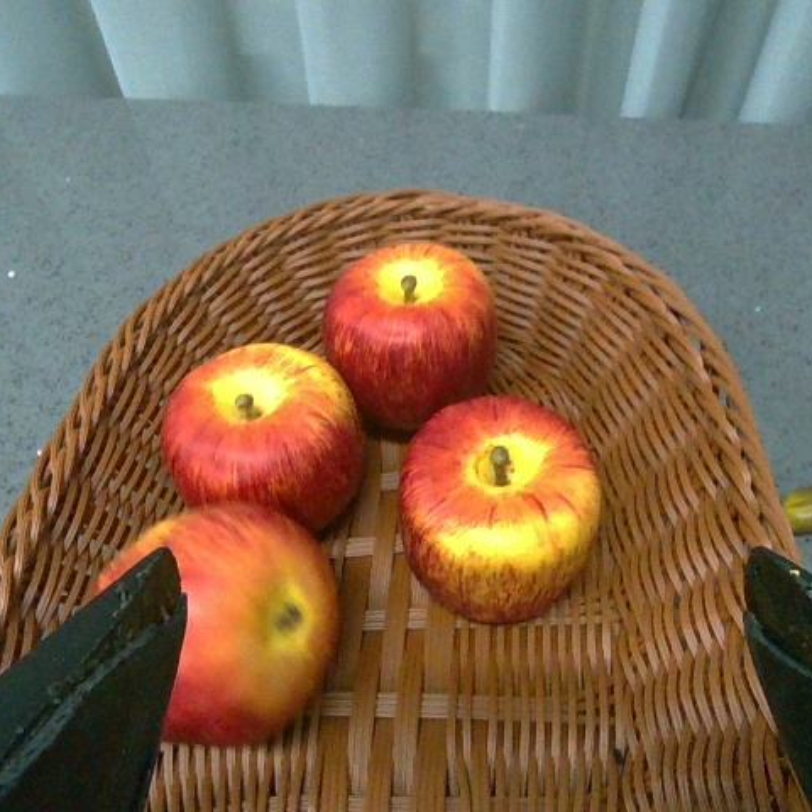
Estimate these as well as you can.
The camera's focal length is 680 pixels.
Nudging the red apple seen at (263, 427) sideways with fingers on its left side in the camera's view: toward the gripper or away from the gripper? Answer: Toward the gripper.
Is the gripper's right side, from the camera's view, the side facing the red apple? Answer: No.
